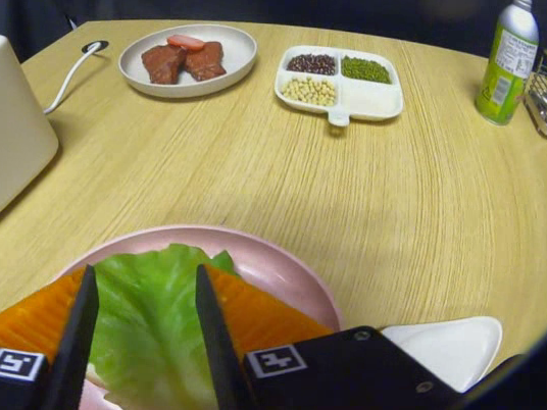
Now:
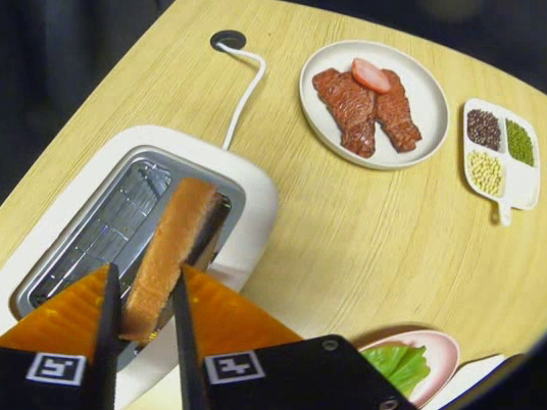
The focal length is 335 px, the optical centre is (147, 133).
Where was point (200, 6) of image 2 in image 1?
[87, 31]
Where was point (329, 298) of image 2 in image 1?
[111, 199]
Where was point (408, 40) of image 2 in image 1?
[253, 26]
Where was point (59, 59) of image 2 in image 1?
out of view
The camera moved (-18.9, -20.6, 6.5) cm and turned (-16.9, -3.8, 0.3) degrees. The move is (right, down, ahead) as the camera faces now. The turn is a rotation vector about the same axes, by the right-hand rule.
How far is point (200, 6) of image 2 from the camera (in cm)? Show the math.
In image 1: (87, 31)
Lens distortion: too large to triangulate
Depth by eye: about 55.7 cm
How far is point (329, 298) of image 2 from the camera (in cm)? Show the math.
In image 1: (111, 199)
Lens distortion: too large to triangulate
Depth by eye: about 25.3 cm
